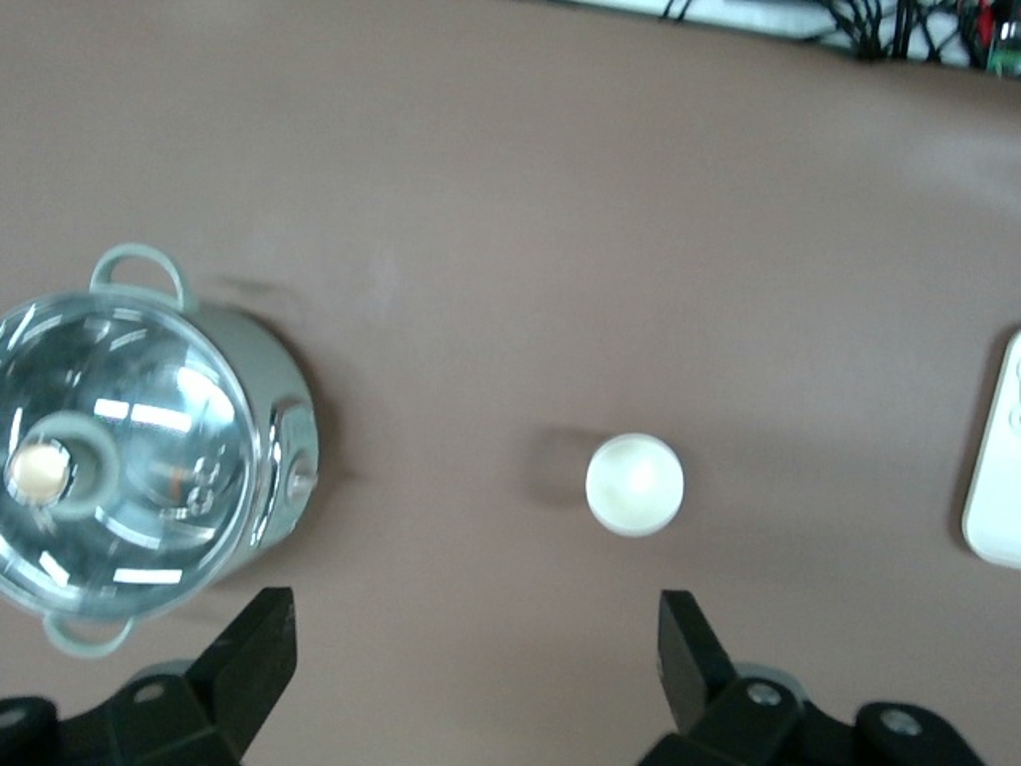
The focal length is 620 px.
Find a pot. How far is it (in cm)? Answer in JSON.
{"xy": [161, 439], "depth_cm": 50.7}
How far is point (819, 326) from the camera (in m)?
0.562
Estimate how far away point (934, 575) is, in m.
0.568
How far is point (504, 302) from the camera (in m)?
0.568
